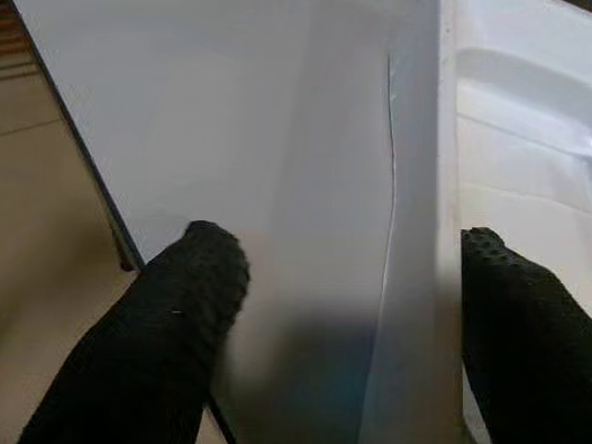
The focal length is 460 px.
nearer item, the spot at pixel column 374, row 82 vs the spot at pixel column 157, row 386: The spot at pixel column 157, row 386
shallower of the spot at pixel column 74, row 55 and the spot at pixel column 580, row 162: The spot at pixel column 74, row 55
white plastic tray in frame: Yes
